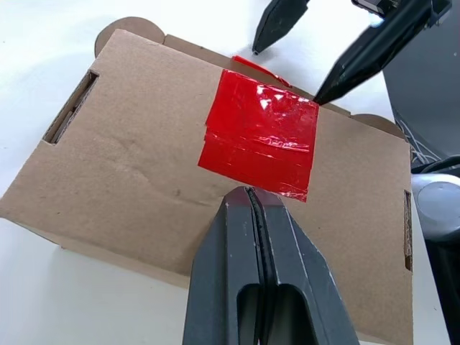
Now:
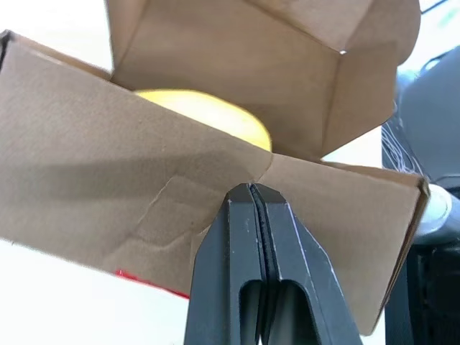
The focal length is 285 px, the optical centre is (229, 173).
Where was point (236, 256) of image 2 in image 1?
on the gripper
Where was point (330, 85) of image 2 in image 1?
hidden
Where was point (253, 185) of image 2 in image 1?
on the gripper
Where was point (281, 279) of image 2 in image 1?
on the gripper
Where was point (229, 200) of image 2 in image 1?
on the gripper
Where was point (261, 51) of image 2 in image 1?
hidden
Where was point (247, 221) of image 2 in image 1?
on the gripper
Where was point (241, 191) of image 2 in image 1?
on the gripper
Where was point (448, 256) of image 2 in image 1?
out of view
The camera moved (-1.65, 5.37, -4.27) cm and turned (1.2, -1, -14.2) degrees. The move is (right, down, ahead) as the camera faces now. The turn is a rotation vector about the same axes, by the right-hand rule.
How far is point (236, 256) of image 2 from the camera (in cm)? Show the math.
Same point in image 1: it moves with the camera, so can't triangulate
Depth by eye ≈ 6.1 cm
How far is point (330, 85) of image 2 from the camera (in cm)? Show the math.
Same point in image 1: hidden, so can't triangulate
Depth by eye ≈ 27.1 cm
